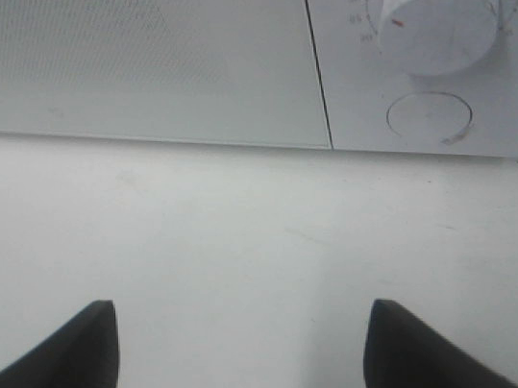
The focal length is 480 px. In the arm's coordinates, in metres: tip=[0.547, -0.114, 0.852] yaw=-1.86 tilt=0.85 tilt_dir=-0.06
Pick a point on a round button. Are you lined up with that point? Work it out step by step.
Round button: pixel (430, 115)
Where the gripper would land if lowered vertically: (296, 384)
Gap right in the picture ≈ 0.073 m
Gap up in the picture ≈ 0.109 m
Picture right, in the arm's axes = (cos(yaw), sin(yaw)) = (cos(-1.86), sin(-1.86)) = (-0.285, -0.958)
Picture up, in the arm's axes = (-sin(yaw), cos(yaw)) = (0.958, -0.285)
Move = gap right × picture right + gap up × picture up = 0.073 × (-0.285, -0.958) + 0.109 × (0.958, -0.285) = (0.084, -0.101) m
New position = tip + move = (0.547, -0.114) + (0.084, -0.101) = (0.631, -0.215) m
Length of the move = √(0.084² + (-0.101)²) = 0.131 m
Lined up (within 0.02 m)? 0.131 ≥ 0.02, so no
